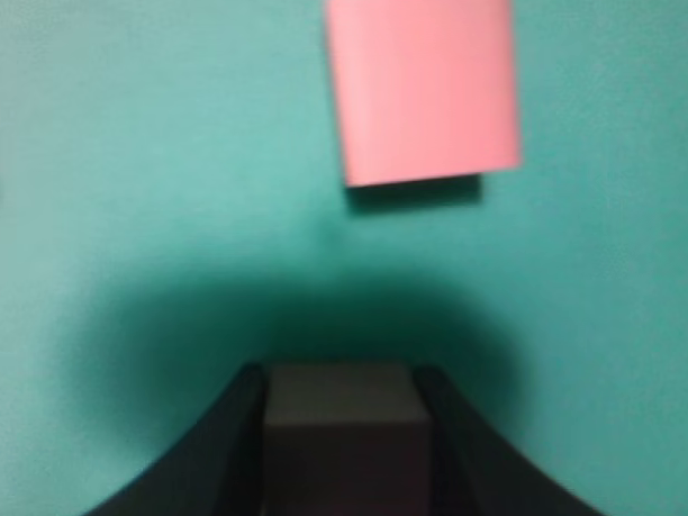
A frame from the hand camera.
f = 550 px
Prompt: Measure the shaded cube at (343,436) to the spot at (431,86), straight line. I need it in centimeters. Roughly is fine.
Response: Estimated: 6 centimeters.

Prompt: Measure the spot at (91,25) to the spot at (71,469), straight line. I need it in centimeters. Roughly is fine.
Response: Estimated: 11 centimeters.

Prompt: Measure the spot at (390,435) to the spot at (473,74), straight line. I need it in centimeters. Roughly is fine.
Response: Estimated: 7 centimeters.

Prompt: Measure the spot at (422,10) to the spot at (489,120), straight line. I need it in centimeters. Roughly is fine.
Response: Estimated: 2 centimeters.

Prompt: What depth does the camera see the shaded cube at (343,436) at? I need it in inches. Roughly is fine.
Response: It's roughly 4 inches from the lens.

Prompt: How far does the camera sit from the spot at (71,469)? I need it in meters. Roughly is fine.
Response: Depth: 0.14 meters.

